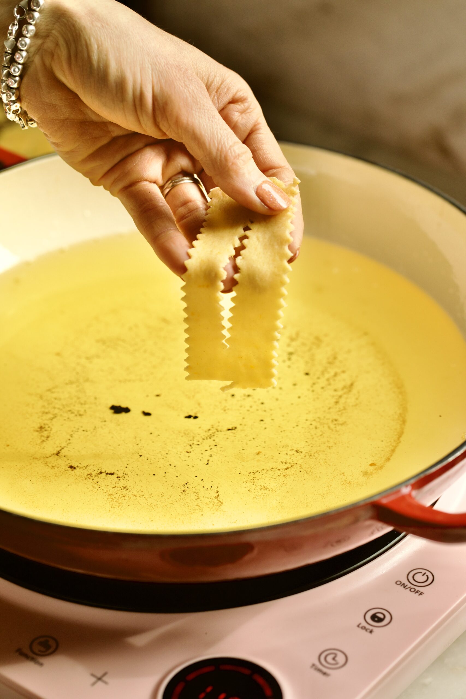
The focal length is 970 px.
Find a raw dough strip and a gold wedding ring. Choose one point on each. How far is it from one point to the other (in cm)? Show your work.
Raw dough strip: pixel (260, 297), depth: about 42.2 cm
Gold wedding ring: pixel (184, 181), depth: about 50.8 cm
Gap in the image plane: about 7.5 cm
Depth gap = 50.8 - 42.2 = 8.6 cm
Distance = sqrt(gap in the image plane^2 + depth gap^2) = sqrt(7.5^2 + 8.6^2) = 11.4 cm
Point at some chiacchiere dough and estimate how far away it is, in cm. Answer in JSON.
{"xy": [248, 299], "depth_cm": 42.3}
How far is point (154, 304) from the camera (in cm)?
55.4
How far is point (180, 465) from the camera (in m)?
0.438
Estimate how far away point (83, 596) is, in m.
0.385
